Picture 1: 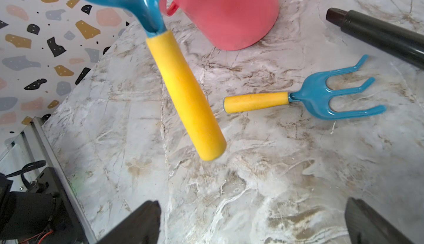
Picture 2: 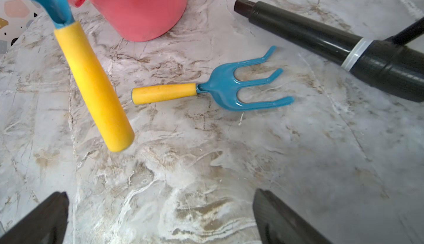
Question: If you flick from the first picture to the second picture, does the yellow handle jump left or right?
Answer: left

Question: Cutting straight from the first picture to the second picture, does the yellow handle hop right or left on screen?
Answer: left

